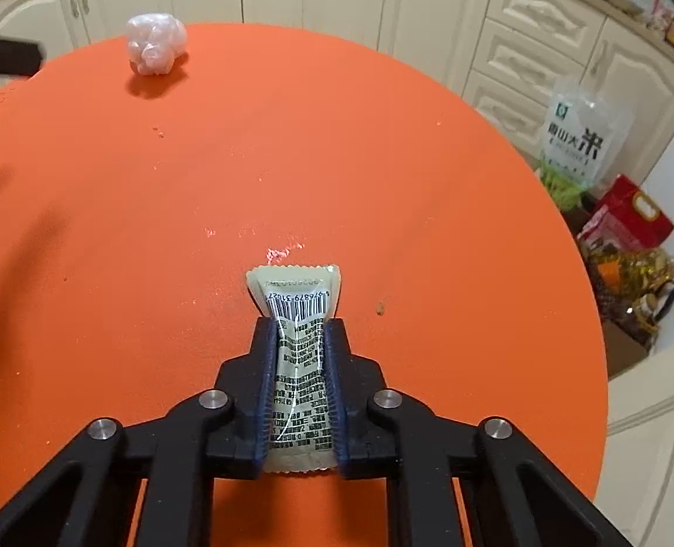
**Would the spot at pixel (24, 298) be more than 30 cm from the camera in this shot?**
No.

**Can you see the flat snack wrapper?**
Yes.

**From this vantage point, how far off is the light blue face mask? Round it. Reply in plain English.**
I don't see a light blue face mask.

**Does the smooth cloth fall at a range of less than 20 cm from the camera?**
I can't see the smooth cloth here.

